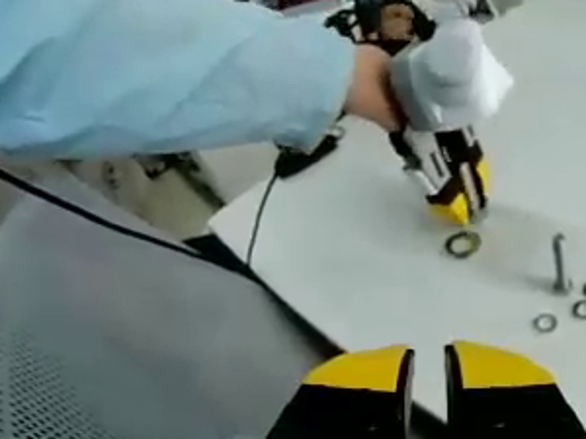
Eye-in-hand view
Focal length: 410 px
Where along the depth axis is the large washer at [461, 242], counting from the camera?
Around 38 centimeters.
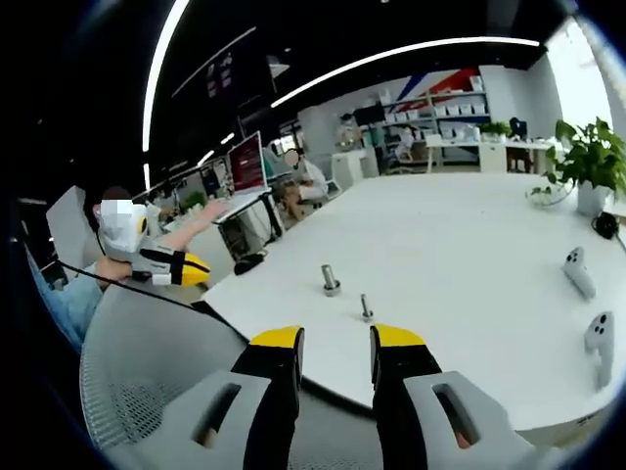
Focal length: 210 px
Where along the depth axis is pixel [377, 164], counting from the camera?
Around 410 centimeters.
